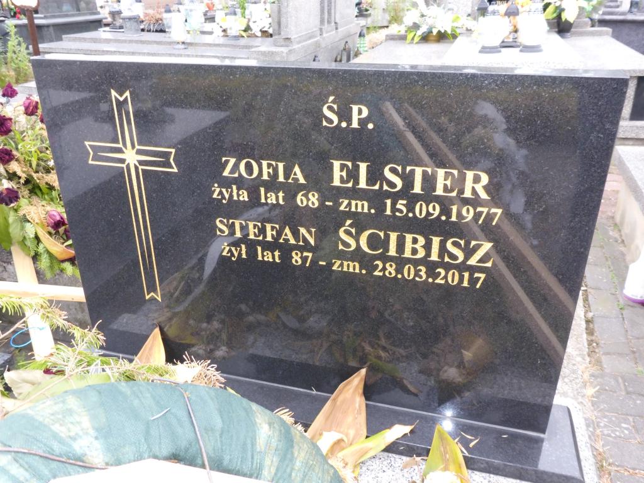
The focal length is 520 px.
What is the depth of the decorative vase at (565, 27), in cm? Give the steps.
Edge pixels: (556, 18), (572, 28)
Real size ≈ 18.1 cm
Apparent size = √((572 - 556)² + (28 - 18)²) = 19 px
Depth = focal length × real size / apparent size = 520 × 18.1 / 19 = 495.4 cm
